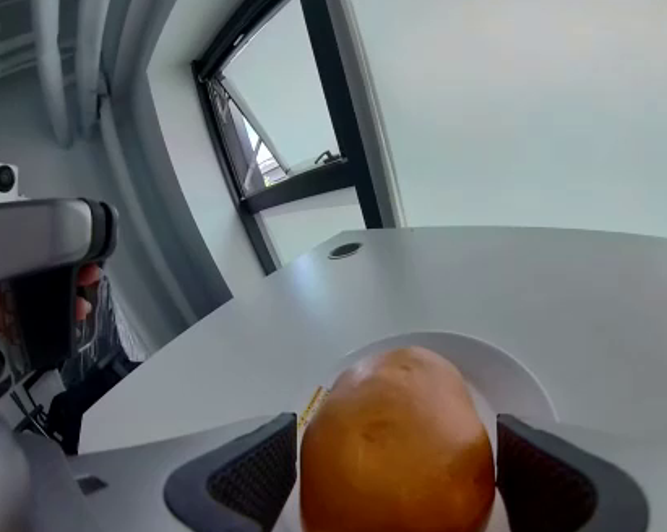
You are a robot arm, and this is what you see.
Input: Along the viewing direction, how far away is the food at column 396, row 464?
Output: Approximately 5.9 centimeters
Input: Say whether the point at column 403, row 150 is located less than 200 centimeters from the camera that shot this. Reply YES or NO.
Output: YES
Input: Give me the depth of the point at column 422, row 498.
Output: Approximately 5.2 centimeters
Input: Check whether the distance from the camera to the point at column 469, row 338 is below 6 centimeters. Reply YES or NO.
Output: NO
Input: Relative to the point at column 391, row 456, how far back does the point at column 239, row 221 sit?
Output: Approximately 140.8 centimeters
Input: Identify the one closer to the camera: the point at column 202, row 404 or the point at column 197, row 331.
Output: The point at column 202, row 404
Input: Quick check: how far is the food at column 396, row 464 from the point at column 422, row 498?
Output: Approximately 1.4 centimeters
